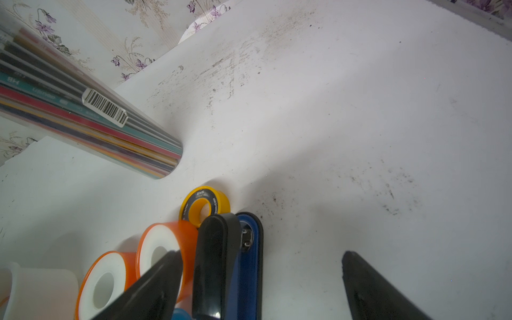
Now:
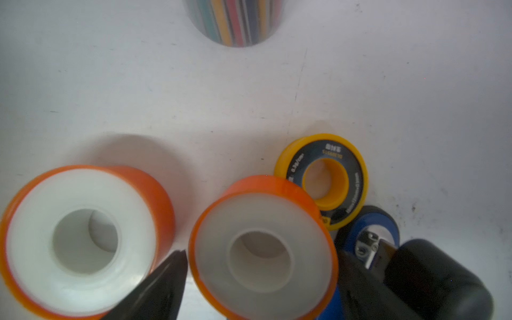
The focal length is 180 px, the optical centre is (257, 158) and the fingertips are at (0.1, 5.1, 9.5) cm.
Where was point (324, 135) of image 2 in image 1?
[195, 189]
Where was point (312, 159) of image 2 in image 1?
[191, 203]
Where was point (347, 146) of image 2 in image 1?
[207, 188]
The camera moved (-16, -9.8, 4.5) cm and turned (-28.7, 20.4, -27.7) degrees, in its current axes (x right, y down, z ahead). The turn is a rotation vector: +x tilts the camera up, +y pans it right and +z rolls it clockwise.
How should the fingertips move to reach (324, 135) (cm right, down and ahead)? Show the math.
Same point in image 1: (195, 189)
Lens distortion: small
Corrected for the turn = (195, 189) rotated by (28.7, -20.4, 27.7) degrees = (115, 30)
Disparity in x = 115 - 324 = -209 px
Pixels from centre = 115 - 257 = -142 px
Depth = (focal length * move right - pixels from centre * move ahead) / disparity = (180 * (-16) - (-142) * 4.5) / (-209) = (-2880 - (-639)) / (-209) = -2241 / (-209) = 10.7 cm
Right of the camera = (x - centre x) * depth / focal length = (324 - 257) * 10.7 / 180 = 4.0 cm
Down from the camera = (y - centre y) * depth / focal length = (135 - 158) * 10.7 / 180 = -1.4 cm
From the fingertips = (right, down, depth) - fingertips = (4.0, -1.4, 10.7) - (0.1, 5.1, 9.5) = (3.9, -6.5, 1.2) cm
Would the fingertips close on that exact spot? no
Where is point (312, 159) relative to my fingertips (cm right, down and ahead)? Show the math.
Same point in image 1: (191, 203)
Lens distortion: small
Corrected for the turn = (191, 203) rotated by (28.7, -20.4, 27.7) degrees = (104, 46)
Disparity in x = 104 - 312 = -208 px
Pixels from centre = 104 - 257 = -153 px
Depth = (focal length * move right - pixels from centre * move ahead) / disparity = (180 * (-16) - (-153) * 4.5) / (-208) = (-2880 - (-688.5)) / (-208) = -2191.5 / (-208) = 10.5 cm
Right of the camera = (x - centre x) * depth / focal length = (312 - 257) * 10.5 / 180 = 3.2 cm
Down from the camera = (y - centre y) * depth / focal length = (159 - 158) * 10.5 / 180 = 0.1 cm
From the fingertips = (right, down, depth) - fingertips = (3.2, 0.1, 10.5) - (0.1, 5.1, 9.5) = (3.1, -5.0, 1.0) cm
Would the fingertips close on that exact spot? no
